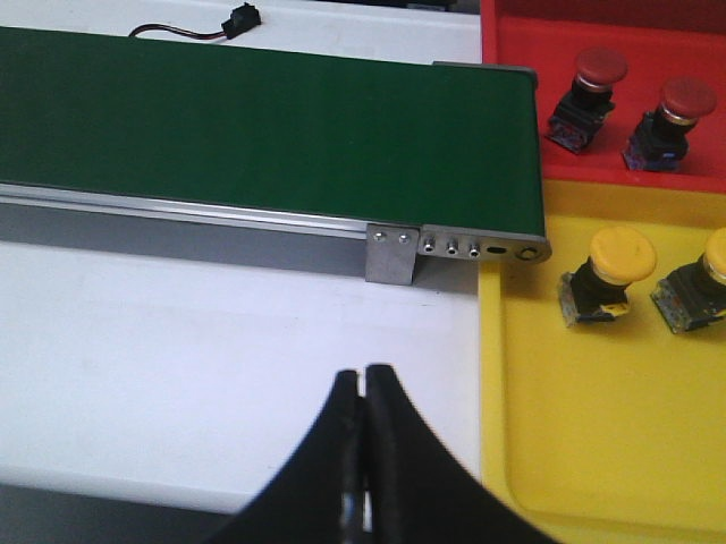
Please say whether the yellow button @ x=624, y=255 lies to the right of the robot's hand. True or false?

True.

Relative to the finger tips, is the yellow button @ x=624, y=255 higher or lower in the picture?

Higher.

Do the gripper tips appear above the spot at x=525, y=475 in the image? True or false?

True.

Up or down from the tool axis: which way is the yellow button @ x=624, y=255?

Down.

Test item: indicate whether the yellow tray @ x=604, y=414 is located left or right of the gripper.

Right.

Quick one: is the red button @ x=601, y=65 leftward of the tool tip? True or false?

False.

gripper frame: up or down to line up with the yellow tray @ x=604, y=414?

Down.

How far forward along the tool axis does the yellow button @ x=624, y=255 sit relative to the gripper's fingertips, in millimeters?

~207 mm.

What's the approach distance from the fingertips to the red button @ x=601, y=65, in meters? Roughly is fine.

~0.34 m.

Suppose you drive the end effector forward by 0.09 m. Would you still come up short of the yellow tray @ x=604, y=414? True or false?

True.

